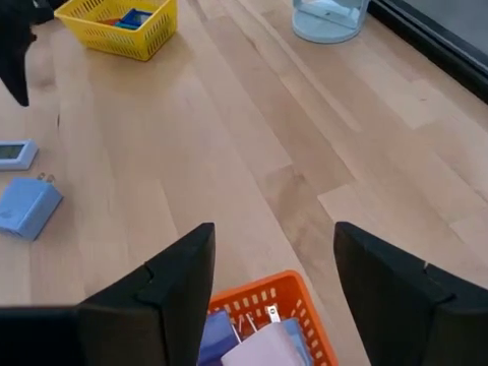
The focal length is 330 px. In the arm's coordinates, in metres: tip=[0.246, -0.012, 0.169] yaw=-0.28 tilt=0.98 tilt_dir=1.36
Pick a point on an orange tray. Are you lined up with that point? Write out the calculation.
Orange tray: pixel (269, 290)
Going straight down, the gripper lands at: (284, 325)
Gap right in the image ≈ -0.008 m
Gap up in the image ≈ 0.026 m
Image right, in the arm's axes = (cos(yaw), sin(yaw)) = (cos(-0.28), sin(-0.28)) = (0.961, -0.276)
Image up, in the arm's axes = (-sin(yaw), cos(yaw)) = (0.276, 0.961)
Move = gap right × image right + gap up × image up = -0.008 × (0.961, -0.276) + 0.026 × (0.276, 0.961) = (-0.001, 0.027) m
New position = tip + move = (0.246, -0.012) + (-0.001, 0.027) = (0.245, 0.015) m
Distance to move = √((-0.001)² + 0.027²) = 0.027 m
Lined up (within 0.02 m)? 0.027 ≥ 0.02, so no
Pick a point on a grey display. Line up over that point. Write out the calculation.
Grey display: pixel (6, 154)
Going straight down, the gripper lands at: (284, 325)
Gap right in the image ≈ -0.312 m
Gap up in the image ≈ 0.198 m
Image right, in the arm's axes = (cos(yaw), sin(yaw)) = (cos(-0.28), sin(-0.28)) = (0.961, -0.276)
Image up, in the arm's axes = (-sin(yaw), cos(yaw)) = (0.276, 0.961)
Move = gap right × image right + gap up × image up = -0.312 × (0.961, -0.276) + 0.198 × (0.276, 0.961) = (-0.245, 0.276) m
New position = tip + move = (0.246, -0.012) + (-0.245, 0.276) = (0.001, 0.264) m
Distance to move = √((-0.245)² + 0.276²) = 0.369 m
Lined up to begin with (within 0.02 m)? 0.369 ≥ 0.02, so no
